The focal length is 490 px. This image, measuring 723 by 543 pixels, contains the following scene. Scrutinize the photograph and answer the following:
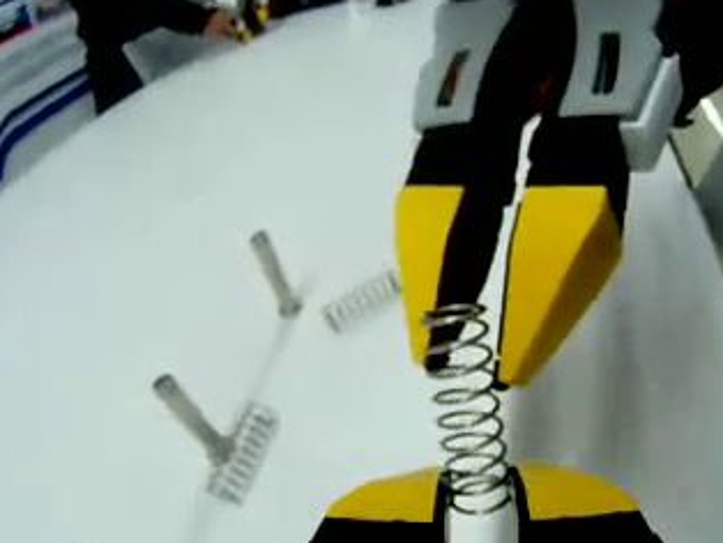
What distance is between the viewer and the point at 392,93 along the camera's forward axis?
60.2 centimetres

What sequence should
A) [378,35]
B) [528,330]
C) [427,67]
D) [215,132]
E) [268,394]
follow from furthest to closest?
1. [378,35]
2. [215,132]
3. [268,394]
4. [427,67]
5. [528,330]

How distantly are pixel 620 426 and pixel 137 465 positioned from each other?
0.25 meters

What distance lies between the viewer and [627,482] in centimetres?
16.6

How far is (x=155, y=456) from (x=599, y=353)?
0.25 metres

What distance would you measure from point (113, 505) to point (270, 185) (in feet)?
1.07

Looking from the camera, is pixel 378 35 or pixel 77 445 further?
pixel 378 35

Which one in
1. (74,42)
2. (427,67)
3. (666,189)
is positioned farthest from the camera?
(74,42)

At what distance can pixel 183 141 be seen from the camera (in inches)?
26.74

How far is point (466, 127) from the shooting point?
131 millimetres

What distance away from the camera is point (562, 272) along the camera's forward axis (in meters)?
0.10

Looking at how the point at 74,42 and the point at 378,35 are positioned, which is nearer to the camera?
the point at 378,35

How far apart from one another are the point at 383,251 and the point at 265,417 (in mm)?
142

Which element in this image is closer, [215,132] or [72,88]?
[215,132]

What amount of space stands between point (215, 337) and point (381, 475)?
0.15m

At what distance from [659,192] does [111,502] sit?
0.41m

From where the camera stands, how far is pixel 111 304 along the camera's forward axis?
37.8 cm

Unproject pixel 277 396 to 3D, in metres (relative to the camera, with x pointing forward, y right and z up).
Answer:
(0.260, -0.048, -0.068)

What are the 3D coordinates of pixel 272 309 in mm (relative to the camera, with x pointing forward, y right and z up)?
(319, -59, -25)

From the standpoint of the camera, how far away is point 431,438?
214 mm

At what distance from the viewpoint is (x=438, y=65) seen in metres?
0.15

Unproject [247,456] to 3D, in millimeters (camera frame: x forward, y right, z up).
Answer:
(233, -61, -93)

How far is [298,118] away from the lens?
0.61m
